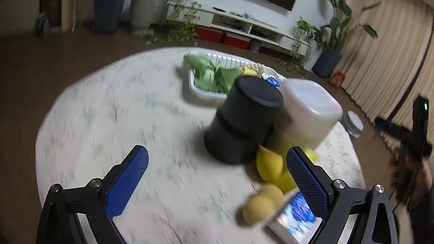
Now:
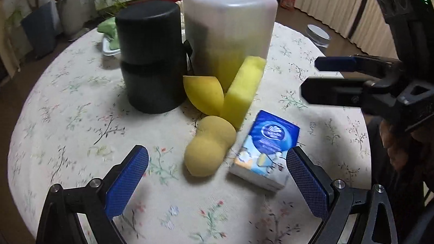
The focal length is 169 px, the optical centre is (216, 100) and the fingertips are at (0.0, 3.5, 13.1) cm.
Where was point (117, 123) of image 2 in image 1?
[191, 159]
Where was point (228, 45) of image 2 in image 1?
[300, 138]
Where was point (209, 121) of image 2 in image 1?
[271, 189]
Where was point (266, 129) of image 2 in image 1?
[300, 203]
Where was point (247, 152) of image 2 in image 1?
[285, 215]
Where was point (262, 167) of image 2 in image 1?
[291, 228]
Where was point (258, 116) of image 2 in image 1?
[298, 192]
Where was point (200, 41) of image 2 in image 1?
[281, 125]
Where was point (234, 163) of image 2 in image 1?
[274, 220]
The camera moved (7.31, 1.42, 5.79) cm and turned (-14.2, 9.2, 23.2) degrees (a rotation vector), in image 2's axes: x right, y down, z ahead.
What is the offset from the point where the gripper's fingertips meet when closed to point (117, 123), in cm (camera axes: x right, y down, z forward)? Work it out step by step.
Same point in image 1: (191, 159)
Lens distortion: too large to triangulate
Depth ≈ 17.6 cm
Right of the camera ≈ -11.9 cm
Down from the camera ≈ 2.9 cm
From the fingertips = (right, down, depth) - fingertips = (-11.9, 2.9, 17.6) - (0.0, 3.5, 13.1) = (-11.9, -0.6, 4.5) cm
Between the fingers? no
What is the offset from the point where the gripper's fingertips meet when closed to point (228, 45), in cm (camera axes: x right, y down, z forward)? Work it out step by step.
Same point in image 1: (300, 138)
Lens distortion: too large to triangulate
Depth ≈ 17.5 cm
Right of the camera ≈ 1.3 cm
Down from the camera ≈ -6.0 cm
From the fingertips = (right, down, depth) - fingertips = (1.3, -6.0, 17.5) - (0.0, 3.5, 13.1) = (1.3, -9.5, 4.4) cm
Between the fingers? no
